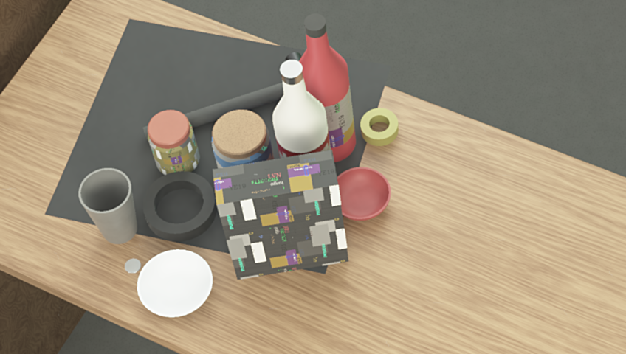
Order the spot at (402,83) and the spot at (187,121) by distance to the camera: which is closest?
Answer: the spot at (187,121)
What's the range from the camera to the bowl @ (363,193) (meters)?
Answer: about 2.26m
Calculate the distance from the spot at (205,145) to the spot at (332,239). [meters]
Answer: about 0.31m
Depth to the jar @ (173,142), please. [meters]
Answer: about 2.23m
